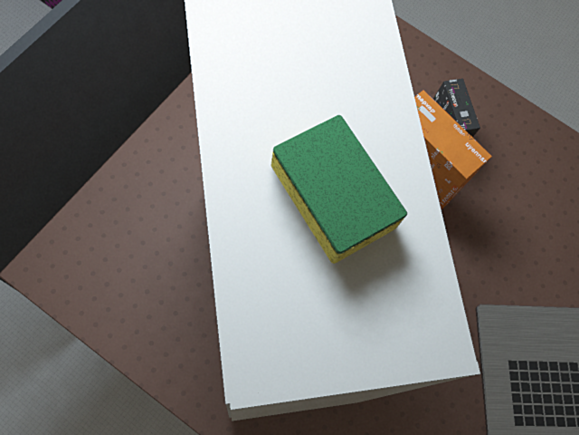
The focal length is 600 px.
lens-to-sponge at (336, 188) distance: 530 millimeters
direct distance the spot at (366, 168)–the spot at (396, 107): 103 millimeters
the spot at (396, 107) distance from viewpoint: 607 millimeters
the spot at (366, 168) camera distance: 539 millimeters
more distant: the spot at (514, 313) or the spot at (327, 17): the spot at (514, 313)
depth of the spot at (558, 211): 1202 millimeters
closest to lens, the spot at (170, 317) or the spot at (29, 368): the spot at (170, 317)
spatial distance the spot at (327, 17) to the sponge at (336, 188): 214 millimeters
